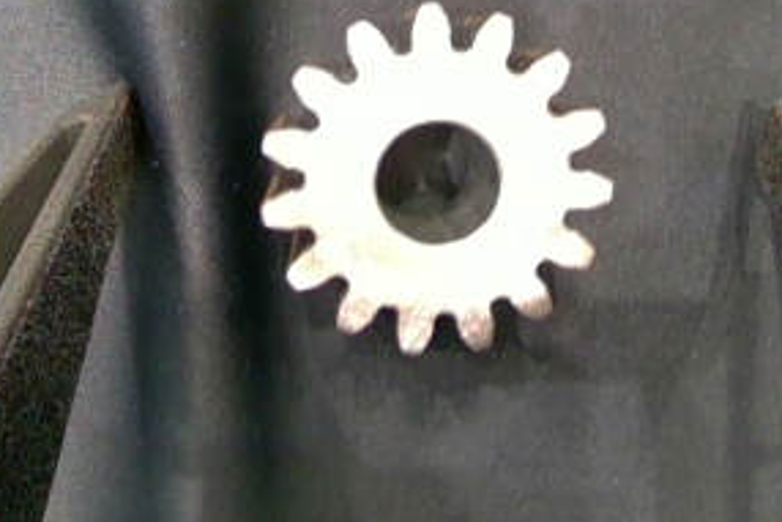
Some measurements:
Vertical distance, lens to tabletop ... 5.1 in
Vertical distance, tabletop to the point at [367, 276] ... 1.0 in
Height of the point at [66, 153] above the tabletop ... 0.9 in
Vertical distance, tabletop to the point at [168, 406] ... 0.0 in
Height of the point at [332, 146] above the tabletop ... 1.0 in
